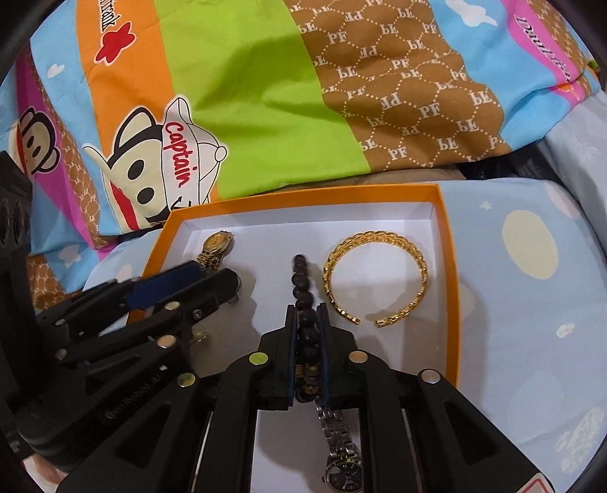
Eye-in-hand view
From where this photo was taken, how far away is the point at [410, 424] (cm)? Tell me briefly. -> About 6 centimetres.
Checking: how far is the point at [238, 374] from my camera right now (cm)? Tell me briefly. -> The point at [238, 374] sits about 7 centimetres away.
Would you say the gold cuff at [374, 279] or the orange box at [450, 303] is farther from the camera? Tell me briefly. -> I think the gold cuff.
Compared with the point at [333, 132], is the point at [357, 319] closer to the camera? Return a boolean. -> true
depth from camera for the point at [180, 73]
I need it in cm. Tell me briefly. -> It's roughly 17 centimetres from the lens.
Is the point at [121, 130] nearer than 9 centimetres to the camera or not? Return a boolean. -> false
